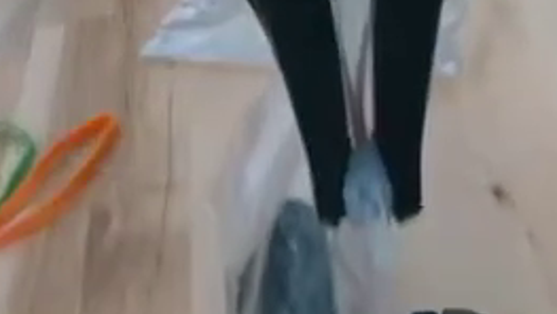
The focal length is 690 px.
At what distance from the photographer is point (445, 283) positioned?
0.251 metres

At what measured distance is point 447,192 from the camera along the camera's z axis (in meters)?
0.282

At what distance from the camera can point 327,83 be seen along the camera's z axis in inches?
4.33

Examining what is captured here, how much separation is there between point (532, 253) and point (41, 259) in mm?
200

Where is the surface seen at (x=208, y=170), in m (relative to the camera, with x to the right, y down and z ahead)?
(-0.030, 0.007, 0.313)

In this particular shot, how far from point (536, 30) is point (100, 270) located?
238 millimetres

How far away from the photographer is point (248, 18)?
15.10 inches

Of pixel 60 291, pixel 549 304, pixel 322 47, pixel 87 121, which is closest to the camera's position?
pixel 322 47

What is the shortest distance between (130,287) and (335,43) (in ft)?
0.633

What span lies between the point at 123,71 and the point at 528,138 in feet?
0.679

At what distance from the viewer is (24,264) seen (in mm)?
295

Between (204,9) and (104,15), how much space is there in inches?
2.28

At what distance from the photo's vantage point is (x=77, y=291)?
0.281m

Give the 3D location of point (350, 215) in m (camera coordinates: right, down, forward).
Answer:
(0.012, 0.010, 0.114)

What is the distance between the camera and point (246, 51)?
1.195 feet

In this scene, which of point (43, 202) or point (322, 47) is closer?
point (322, 47)

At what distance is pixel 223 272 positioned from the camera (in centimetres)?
27.4

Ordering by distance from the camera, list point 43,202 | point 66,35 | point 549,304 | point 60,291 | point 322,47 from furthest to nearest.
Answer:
1. point 66,35
2. point 43,202
3. point 60,291
4. point 549,304
5. point 322,47

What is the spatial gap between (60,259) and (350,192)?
21.2 cm

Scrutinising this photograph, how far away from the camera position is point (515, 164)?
28.5cm

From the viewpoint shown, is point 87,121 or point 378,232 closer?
point 378,232

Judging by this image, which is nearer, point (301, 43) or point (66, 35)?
point (301, 43)

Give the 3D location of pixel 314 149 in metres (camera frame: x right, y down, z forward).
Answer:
(0.006, -0.001, 0.111)
